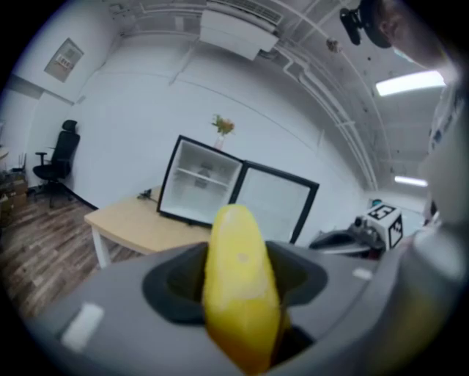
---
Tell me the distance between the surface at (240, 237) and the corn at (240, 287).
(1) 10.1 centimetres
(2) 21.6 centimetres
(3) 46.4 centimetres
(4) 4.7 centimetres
(4) 4.7 centimetres

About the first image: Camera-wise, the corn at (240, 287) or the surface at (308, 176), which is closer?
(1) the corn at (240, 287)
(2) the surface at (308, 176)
(1) the corn at (240, 287)

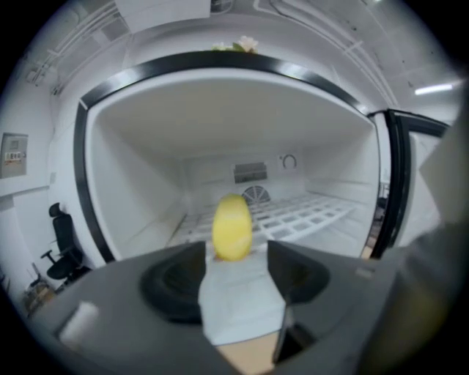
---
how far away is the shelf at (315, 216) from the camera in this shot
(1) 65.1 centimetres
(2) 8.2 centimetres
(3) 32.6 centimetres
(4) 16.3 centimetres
(4) 16.3 centimetres

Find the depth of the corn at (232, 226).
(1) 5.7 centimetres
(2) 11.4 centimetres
(2) 11.4 centimetres

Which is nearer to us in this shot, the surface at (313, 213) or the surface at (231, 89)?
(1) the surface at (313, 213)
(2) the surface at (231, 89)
(2) the surface at (231, 89)

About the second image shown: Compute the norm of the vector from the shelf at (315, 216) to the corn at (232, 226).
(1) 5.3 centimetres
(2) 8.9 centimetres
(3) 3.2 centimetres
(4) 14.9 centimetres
(4) 14.9 centimetres

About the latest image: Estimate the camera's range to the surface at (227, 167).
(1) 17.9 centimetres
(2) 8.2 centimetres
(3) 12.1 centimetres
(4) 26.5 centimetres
(4) 26.5 centimetres

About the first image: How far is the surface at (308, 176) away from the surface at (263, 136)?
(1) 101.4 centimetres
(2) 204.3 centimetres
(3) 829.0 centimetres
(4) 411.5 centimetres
(1) 101.4 centimetres

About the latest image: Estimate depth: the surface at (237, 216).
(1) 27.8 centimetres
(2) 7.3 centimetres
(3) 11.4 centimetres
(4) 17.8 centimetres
(3) 11.4 centimetres

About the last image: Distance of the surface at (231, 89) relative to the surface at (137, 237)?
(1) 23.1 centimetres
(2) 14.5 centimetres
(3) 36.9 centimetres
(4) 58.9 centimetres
(2) 14.5 centimetres

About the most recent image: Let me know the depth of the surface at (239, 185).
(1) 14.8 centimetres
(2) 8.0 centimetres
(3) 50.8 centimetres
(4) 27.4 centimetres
(4) 27.4 centimetres

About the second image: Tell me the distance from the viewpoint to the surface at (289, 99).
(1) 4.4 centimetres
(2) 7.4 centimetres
(2) 7.4 centimetres

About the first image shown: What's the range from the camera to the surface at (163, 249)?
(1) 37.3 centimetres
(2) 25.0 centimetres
(1) 37.3 centimetres

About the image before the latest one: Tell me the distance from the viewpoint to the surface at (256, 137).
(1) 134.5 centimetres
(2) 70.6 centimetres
(1) 134.5 centimetres

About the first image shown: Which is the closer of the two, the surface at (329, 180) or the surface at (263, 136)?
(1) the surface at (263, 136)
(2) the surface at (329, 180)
(1) the surface at (263, 136)

